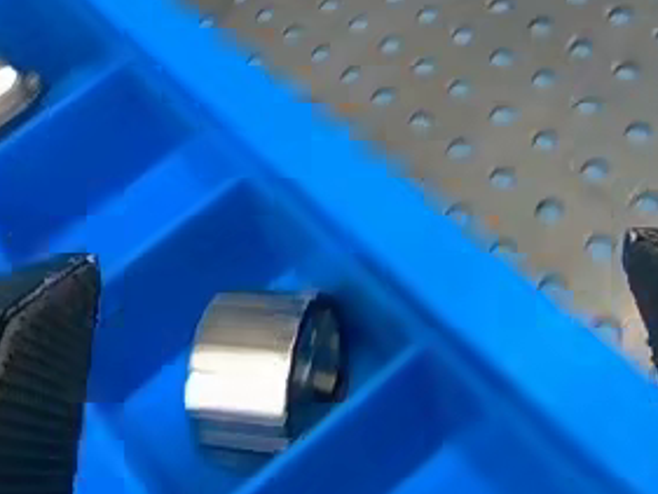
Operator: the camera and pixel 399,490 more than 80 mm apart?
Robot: Yes.
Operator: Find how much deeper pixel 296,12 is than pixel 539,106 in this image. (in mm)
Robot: 49
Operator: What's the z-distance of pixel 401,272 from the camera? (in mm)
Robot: 145
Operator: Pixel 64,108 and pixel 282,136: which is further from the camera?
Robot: pixel 64,108
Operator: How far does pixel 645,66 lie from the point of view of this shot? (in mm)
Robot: 247
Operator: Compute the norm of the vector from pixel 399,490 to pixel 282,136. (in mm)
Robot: 75
